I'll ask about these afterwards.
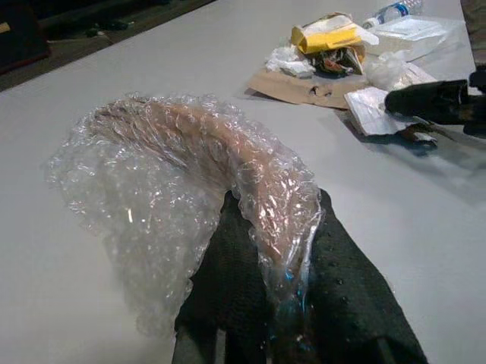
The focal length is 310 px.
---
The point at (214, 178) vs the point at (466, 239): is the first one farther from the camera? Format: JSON {"result": false}
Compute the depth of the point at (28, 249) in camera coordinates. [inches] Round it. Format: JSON {"result_in": 10}
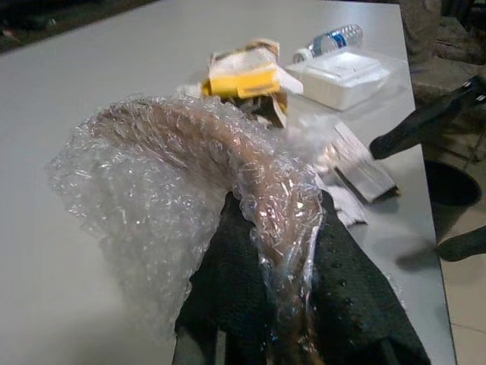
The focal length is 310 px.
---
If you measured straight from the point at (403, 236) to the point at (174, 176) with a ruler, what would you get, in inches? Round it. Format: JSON {"result_in": 8}
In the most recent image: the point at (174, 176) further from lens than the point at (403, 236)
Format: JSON {"result": false}
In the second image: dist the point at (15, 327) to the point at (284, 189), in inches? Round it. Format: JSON {"result_in": 8}
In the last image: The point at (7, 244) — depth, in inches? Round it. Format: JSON {"result_in": 9}
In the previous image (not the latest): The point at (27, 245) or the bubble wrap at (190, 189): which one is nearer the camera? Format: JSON {"result": "bubble wrap at (190, 189)"}
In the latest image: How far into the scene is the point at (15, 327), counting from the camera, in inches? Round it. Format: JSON {"result_in": 7}
